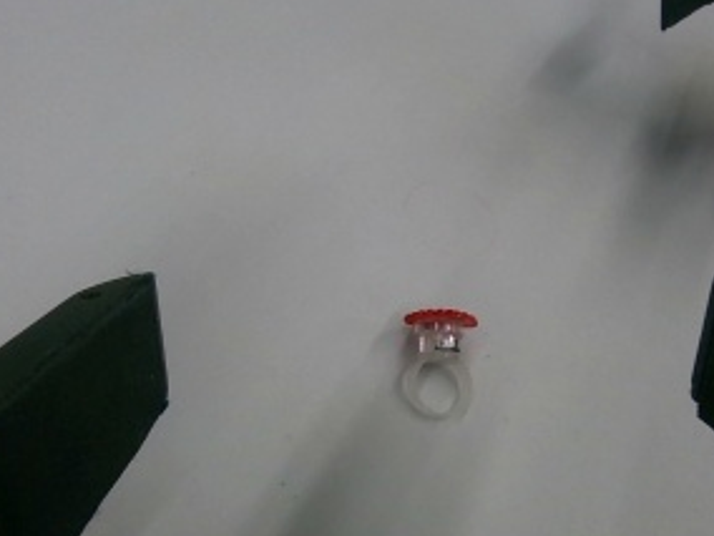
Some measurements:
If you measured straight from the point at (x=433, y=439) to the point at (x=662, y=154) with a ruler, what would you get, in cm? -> 21.0
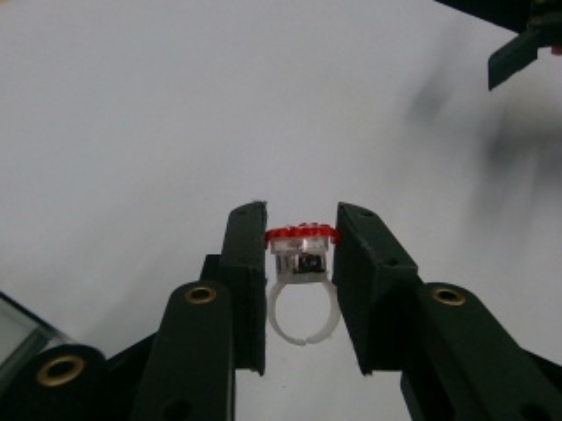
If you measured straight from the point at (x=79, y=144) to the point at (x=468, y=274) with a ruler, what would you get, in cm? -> 26.3
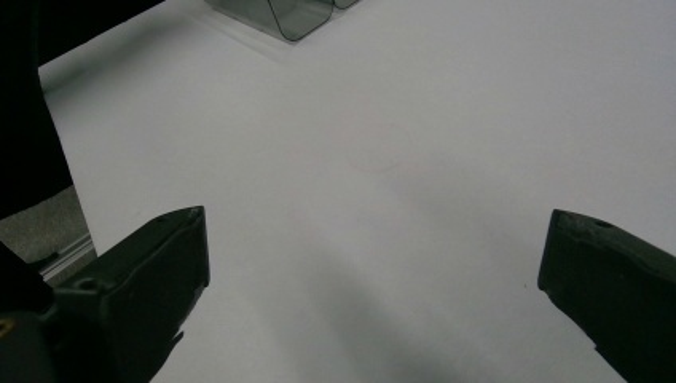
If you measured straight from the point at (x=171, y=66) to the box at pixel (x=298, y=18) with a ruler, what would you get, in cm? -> 14.5
